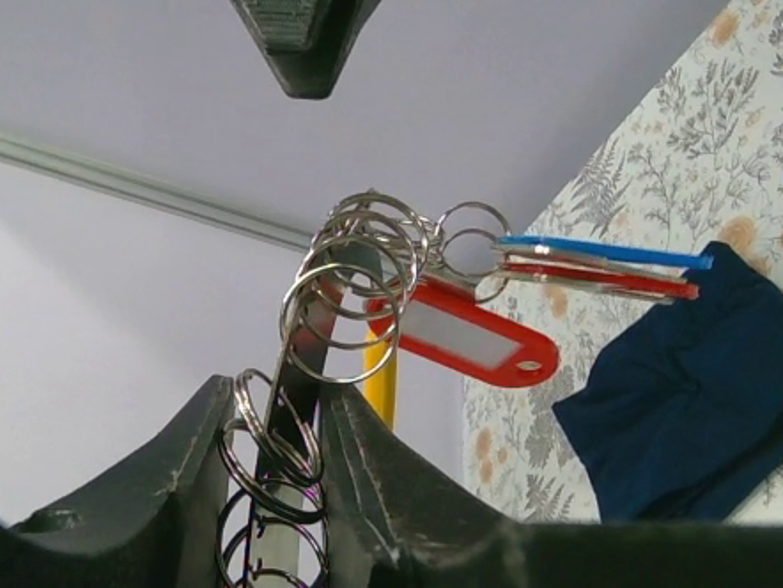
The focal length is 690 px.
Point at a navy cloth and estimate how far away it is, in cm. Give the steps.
Location: (697, 402)
Opposite edges: (622, 333), (765, 478)
Apparent size = √((765 − 622)² + (478 − 333)²) = 204 px
Real size ≈ 15.0 cm
Depth = focal length × real size ÷ apparent size = 690 × 15.0 ÷ 204 = 50.7 cm
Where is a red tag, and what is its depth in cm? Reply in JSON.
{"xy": [491, 349], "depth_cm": 15.8}
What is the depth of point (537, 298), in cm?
83.5
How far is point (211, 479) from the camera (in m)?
0.095
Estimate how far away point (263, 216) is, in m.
1.043
